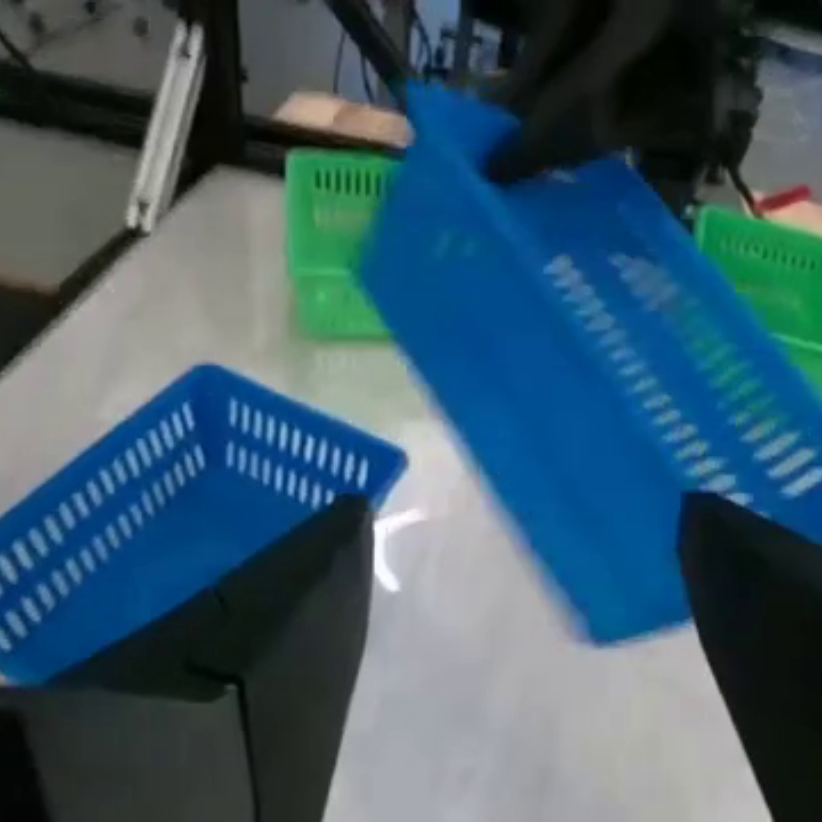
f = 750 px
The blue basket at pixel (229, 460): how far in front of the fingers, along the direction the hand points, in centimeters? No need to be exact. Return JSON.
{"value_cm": 24}
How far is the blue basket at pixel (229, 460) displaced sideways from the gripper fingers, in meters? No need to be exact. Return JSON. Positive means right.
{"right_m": -0.13}
